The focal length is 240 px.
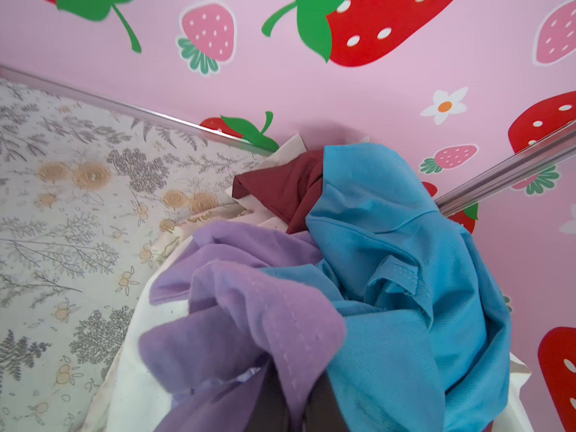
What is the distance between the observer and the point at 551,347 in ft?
1.153

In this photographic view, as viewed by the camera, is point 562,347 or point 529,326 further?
point 529,326

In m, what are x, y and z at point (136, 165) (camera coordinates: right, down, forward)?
(-0.223, -0.071, 0.365)

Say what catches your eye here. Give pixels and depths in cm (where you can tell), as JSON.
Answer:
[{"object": "blue garment", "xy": [386, 262], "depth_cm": 19.1}, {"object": "cloth", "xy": [255, 318]}]

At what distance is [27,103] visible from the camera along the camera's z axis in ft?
1.150

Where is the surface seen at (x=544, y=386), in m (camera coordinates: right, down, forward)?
(0.383, 0.239, 0.351)

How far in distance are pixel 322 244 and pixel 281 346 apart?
0.497ft

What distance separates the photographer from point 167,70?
0.357 metres

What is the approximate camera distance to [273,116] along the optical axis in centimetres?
40.7

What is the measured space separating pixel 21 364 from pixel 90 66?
0.362 meters

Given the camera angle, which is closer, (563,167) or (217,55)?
(217,55)

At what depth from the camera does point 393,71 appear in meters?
0.322

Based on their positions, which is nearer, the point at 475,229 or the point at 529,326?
the point at 529,326

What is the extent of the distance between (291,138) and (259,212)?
0.648 feet

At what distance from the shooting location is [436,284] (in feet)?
0.653

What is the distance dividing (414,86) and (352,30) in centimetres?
12.2

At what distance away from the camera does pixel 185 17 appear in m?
0.296

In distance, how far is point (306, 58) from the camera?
12.61 inches
